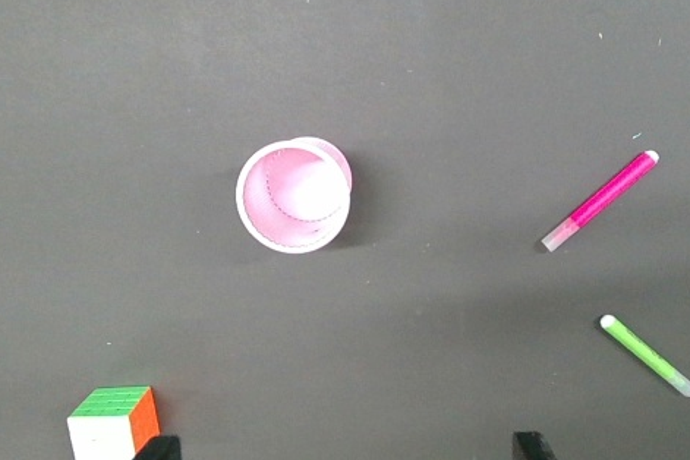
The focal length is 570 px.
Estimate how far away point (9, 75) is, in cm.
51.7
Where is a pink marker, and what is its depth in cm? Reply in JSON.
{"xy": [646, 161], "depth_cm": 53.4}
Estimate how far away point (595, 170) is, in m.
0.544
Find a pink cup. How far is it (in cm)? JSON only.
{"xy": [295, 183], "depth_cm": 54.1}
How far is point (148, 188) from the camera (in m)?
0.546
